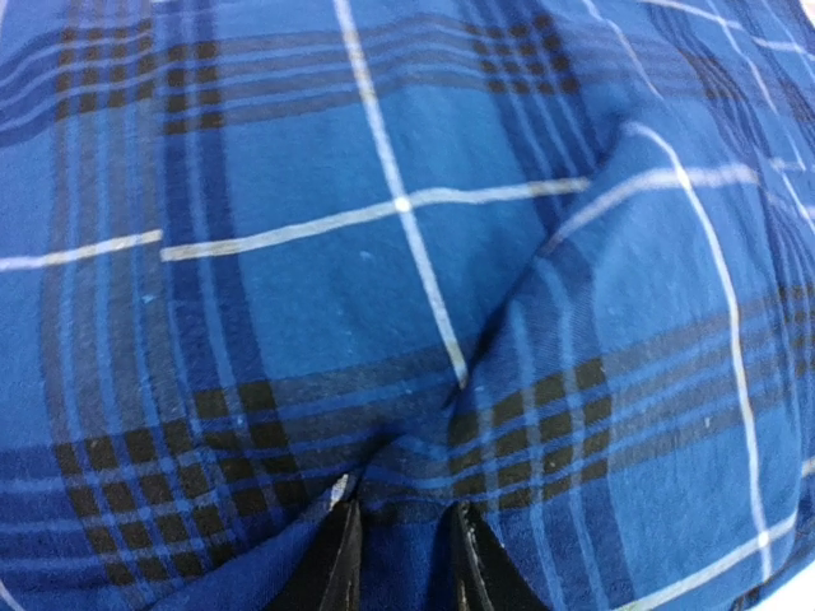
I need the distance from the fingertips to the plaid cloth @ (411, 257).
64mm
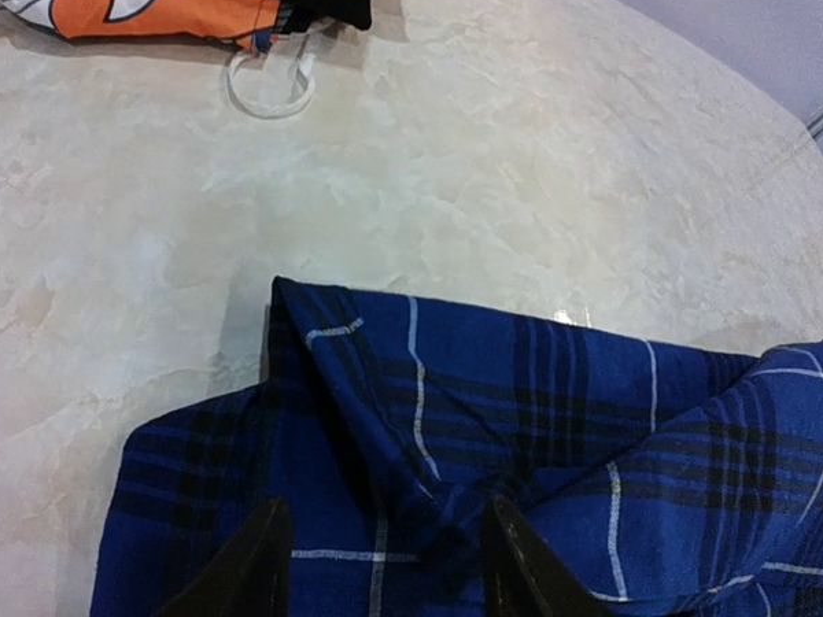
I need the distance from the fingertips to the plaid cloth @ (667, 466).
103mm
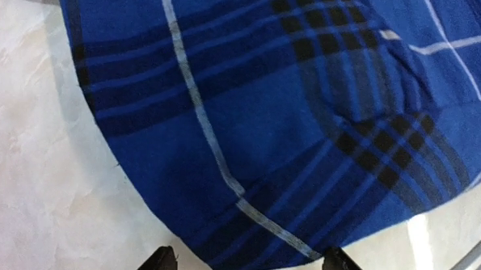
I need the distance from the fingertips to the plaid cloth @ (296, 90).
64mm
